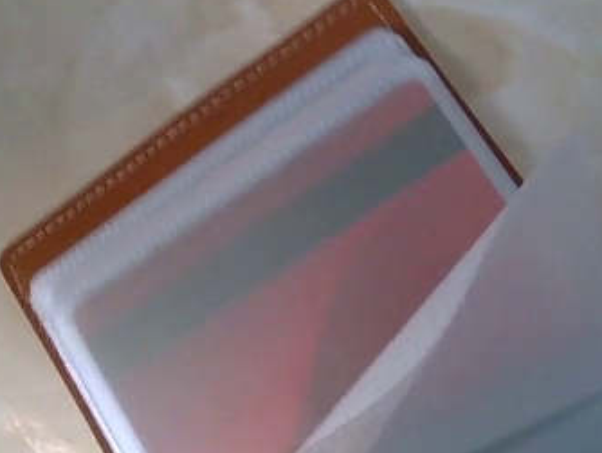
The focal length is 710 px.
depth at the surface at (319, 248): 143mm
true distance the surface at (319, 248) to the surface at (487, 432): 48mm
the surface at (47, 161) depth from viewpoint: 166mm
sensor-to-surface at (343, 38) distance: 153mm
